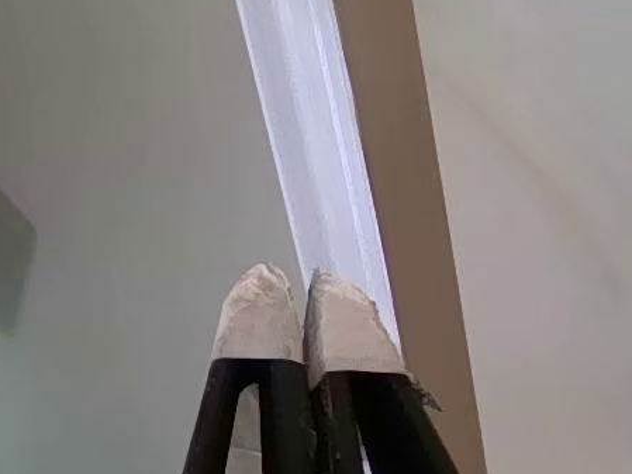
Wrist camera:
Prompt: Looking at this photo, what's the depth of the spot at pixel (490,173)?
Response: Its depth is about 47.7 cm.

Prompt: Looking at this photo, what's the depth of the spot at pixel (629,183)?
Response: Its depth is about 44.5 cm.

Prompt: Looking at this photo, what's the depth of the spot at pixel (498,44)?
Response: Its depth is about 44.9 cm.

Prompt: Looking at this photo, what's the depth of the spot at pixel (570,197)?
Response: Its depth is about 46.0 cm.

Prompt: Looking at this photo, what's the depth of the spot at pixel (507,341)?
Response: Its depth is about 51.2 cm.

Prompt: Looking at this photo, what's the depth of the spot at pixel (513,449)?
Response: Its depth is about 53.5 cm.

